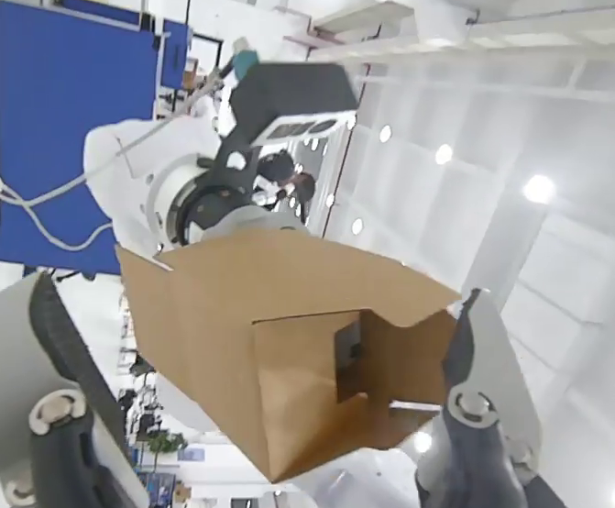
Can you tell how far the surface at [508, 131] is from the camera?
20.0 ft.

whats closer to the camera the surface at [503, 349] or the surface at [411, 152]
The surface at [503, 349].

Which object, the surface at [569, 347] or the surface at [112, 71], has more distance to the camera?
The surface at [569, 347].

